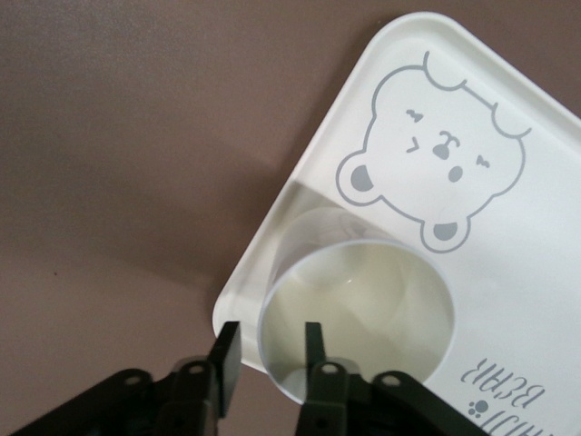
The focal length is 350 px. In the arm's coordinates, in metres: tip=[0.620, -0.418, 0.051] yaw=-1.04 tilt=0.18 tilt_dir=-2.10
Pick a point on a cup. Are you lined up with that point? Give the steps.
Cup: pixel (378, 297)
Spot straight below the gripper: (268, 299)
Offset right in the picture ≈ 0.059 m
Offset up in the picture ≈ 0.013 m
Picture right, in the arm's axes = (cos(yaw), sin(yaw)) = (cos(-1.04), sin(-1.04)) = (0.506, -0.862)
Picture up, in the arm's axes = (-sin(yaw), cos(yaw)) = (0.862, 0.506)
Move = offset right * picture right + offset up * picture up = 0.059 * (0.506, -0.862) + 0.013 * (0.862, 0.506) = (0.041, -0.044) m
New position = tip + move = (0.620, -0.418) + (0.041, -0.044) = (0.661, -0.462) m
Distance to move = sqrt(0.041^2 + (-0.044)^2) = 0.060 m
Lined up (within 0.02 m)? 0.060 >= 0.02, so no
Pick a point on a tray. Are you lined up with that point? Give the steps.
Tray: pixel (438, 144)
Spot straight below the gripper: (268, 299)
Offset right in the picture ≈ 0.100 m
Offset up in the picture ≈ 0.092 m
Picture right, in the arm's axes = (cos(yaw), sin(yaw)) = (cos(-1.04), sin(-1.04)) = (0.506, -0.862)
Picture up, in the arm's axes = (-sin(yaw), cos(yaw)) = (0.862, 0.506)
Move = offset right * picture right + offset up * picture up = 0.100 * (0.506, -0.862) + 0.092 * (0.862, 0.506) = (0.130, -0.040) m
New position = tip + move = (0.620, -0.418) + (0.130, -0.040) = (0.750, -0.458) m
Distance to move = sqrt(0.130^2 + (-0.040)^2) = 0.136 m
Lined up (within 0.02 m)? 0.136 >= 0.02, so no
